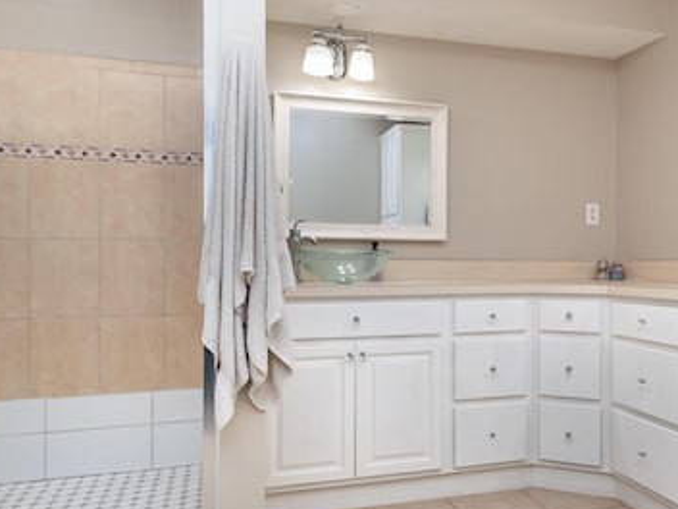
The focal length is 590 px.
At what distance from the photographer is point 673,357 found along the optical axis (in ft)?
6.37

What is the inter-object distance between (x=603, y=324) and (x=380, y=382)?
37.3 inches

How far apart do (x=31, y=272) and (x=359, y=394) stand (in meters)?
1.52

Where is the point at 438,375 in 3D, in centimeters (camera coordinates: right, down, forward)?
(42, 49, 239)

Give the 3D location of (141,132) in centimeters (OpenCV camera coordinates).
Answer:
(-87, -56, 285)

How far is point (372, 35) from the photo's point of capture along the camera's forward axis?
2797 mm

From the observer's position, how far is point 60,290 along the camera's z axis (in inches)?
111

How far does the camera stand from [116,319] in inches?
112

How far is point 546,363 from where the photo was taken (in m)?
2.41

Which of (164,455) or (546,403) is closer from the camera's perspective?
(546,403)

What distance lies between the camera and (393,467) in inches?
93.4

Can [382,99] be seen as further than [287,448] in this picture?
Yes

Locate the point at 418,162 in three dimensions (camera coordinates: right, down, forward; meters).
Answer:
(0.40, -0.44, 2.81)

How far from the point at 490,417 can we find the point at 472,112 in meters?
1.46

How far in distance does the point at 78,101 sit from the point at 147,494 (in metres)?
1.69

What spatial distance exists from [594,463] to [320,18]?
226 cm

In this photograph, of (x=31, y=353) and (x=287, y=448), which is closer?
(x=287, y=448)

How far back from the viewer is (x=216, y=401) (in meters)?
1.73

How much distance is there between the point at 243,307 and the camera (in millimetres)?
1727

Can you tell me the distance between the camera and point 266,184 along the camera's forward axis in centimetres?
170

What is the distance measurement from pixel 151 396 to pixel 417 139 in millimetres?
1692
